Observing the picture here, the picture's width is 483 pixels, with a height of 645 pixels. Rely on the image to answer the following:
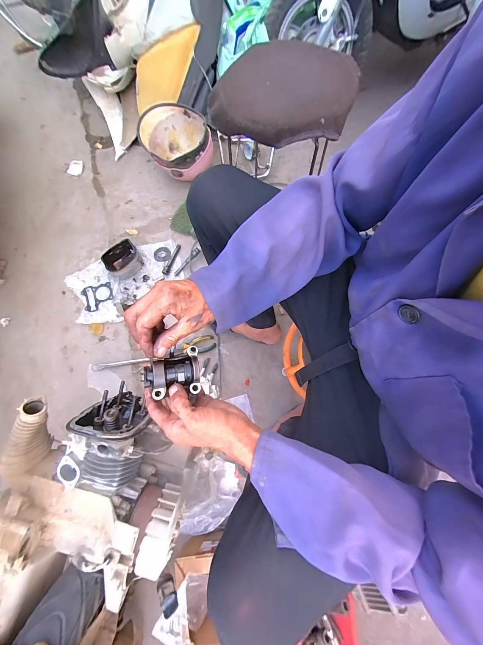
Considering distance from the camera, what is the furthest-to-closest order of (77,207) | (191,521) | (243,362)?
1. (77,207)
2. (243,362)
3. (191,521)

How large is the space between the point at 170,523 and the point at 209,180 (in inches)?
22.63

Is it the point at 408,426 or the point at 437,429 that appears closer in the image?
the point at 437,429

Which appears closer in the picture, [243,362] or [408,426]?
[408,426]

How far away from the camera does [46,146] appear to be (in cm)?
95.3

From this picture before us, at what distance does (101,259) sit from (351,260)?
0.782 m

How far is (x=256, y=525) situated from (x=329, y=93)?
30.63 inches

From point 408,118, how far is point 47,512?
717mm

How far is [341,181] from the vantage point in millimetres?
324

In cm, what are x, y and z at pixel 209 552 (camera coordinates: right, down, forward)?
(-7.4, 52.5, 55.7)

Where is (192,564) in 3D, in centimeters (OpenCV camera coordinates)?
(-10.7, 53.2, 53.8)

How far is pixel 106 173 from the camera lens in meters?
0.949

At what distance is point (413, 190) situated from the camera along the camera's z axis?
0.235 meters

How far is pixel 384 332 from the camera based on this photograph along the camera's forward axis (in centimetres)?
27.0

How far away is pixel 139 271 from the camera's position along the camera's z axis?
85.2 centimetres

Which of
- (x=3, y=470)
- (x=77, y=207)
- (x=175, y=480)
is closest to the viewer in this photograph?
(x=3, y=470)

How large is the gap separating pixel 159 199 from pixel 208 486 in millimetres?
971

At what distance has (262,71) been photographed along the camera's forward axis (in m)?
0.552

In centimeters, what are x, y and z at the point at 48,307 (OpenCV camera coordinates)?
(-62.8, -4.8, 79.7)

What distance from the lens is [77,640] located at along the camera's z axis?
1.177 ft

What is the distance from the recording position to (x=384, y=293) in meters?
0.267

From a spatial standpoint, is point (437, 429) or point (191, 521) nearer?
point (437, 429)

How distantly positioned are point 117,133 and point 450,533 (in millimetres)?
1352
